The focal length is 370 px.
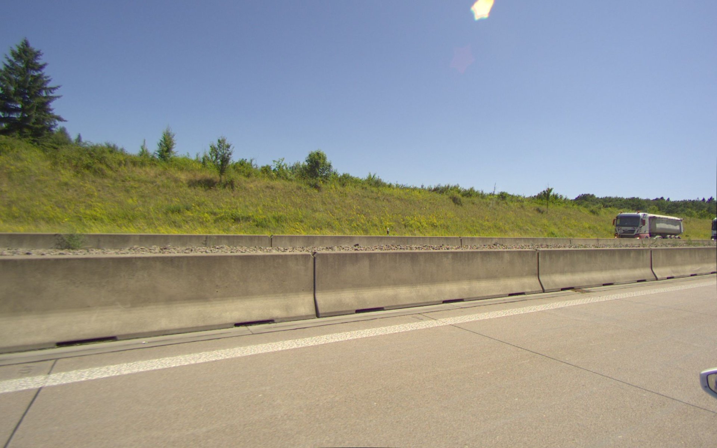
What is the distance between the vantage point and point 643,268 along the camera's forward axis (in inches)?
475

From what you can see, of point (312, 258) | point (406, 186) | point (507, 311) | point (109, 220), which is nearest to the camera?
point (312, 258)

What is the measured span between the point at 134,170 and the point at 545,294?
1197 inches

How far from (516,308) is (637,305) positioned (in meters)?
2.75

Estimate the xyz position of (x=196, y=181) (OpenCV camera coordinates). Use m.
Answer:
(-13.66, -3.62, 30.46)

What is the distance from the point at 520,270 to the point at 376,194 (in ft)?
103

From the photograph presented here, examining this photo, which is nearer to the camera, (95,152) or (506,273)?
(506,273)

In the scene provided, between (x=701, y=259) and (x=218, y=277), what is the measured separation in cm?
1840

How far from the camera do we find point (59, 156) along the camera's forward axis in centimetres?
2667

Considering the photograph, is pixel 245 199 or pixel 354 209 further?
pixel 354 209

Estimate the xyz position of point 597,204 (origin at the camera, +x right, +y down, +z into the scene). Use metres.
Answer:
(47.03, -4.21, 73.13)

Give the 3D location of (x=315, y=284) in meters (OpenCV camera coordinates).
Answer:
(-0.77, 0.93, 6.14)

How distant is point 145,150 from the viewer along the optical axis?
110 feet

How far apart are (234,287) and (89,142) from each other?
100ft

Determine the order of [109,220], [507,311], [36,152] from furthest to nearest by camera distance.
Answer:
1. [36,152]
2. [109,220]
3. [507,311]

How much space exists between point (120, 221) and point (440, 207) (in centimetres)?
3166

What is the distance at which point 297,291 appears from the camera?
5.90 m

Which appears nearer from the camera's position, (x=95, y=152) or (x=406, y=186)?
(x=95, y=152)

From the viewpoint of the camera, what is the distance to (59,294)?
4378 mm

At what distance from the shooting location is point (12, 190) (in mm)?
22919

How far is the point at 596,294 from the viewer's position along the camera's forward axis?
864cm

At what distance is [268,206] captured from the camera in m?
31.0

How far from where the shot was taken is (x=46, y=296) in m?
4.32
